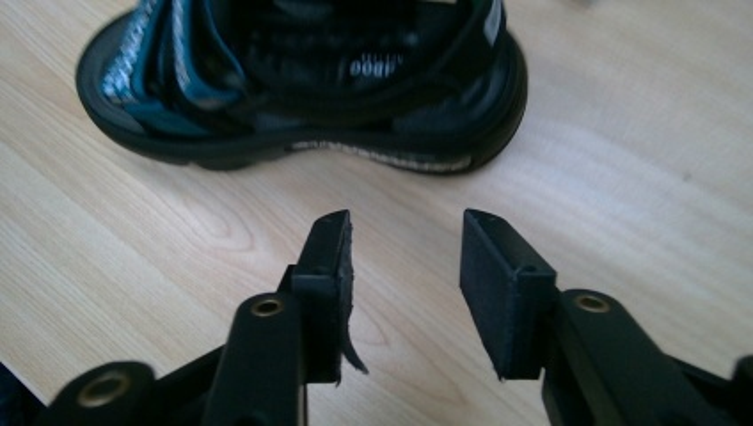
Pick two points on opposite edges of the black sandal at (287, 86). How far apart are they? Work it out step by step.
Real size ≈ 18.8 cm
Endpoints: (77, 86), (526, 86)
Apparent size = 526 - 77 = 449 px
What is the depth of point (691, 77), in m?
0.168
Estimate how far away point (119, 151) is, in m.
0.200
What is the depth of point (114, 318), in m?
0.185
